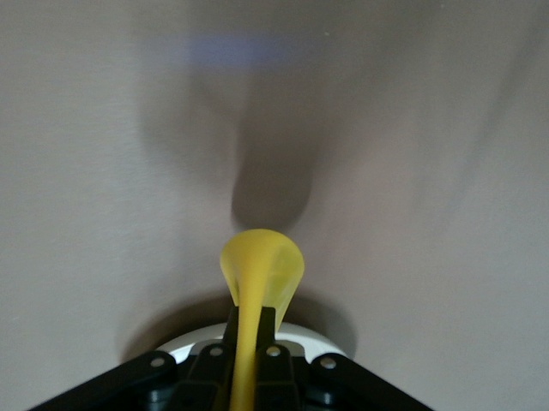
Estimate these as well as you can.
* **more distant of the point at (531, 169) / the point at (81, 127):** point at (531, 169)
* **the squeeze bottle located at (262, 265) distance from lens (cm):** 14.8
* **distance between the squeeze bottle located at (262, 265) and the point at (444, 113) (cm):** 13.8
* **Distance (the point at (155, 44), the point at (36, 360)) (cm):** 23.4
* **the point at (155, 44) camera depth (cm):** 14.8
* **the point at (531, 169) ↔ the point at (81, 127) distance (cm):** 27.6
